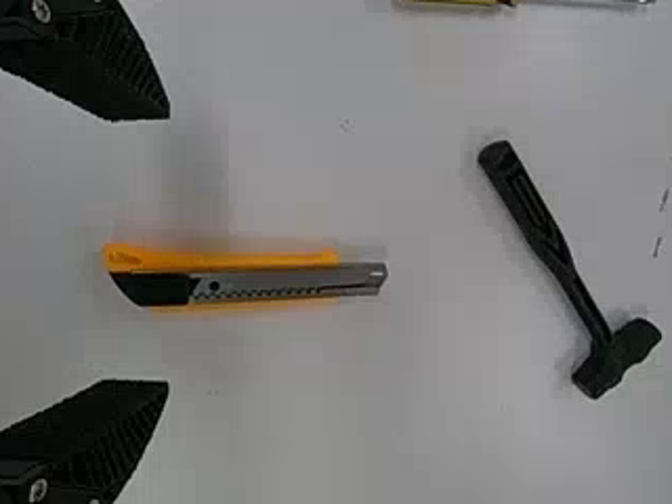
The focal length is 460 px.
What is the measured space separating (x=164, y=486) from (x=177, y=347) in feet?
0.296

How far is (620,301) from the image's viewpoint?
346 mm

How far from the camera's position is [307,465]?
0.301 metres

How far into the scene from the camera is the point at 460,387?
0.322 meters

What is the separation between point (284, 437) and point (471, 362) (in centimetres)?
13.8

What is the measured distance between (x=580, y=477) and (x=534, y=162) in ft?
0.876

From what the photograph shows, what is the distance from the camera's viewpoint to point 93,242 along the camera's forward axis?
239mm

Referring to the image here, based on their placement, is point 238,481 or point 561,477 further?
point 561,477

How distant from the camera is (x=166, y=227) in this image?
0.811ft

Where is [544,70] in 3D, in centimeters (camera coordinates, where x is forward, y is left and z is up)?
(28.8, -13.3, 11.6)

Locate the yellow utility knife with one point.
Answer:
(240, 282)

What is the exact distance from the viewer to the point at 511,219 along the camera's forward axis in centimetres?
30.4

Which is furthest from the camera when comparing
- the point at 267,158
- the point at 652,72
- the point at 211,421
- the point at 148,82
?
the point at 652,72

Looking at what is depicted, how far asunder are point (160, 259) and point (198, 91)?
9.0 cm

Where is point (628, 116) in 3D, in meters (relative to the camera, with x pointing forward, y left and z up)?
(0.313, -0.204, 0.094)

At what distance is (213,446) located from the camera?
11.04 inches

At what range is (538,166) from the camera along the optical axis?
0.989 feet

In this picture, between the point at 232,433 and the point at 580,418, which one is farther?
the point at 580,418
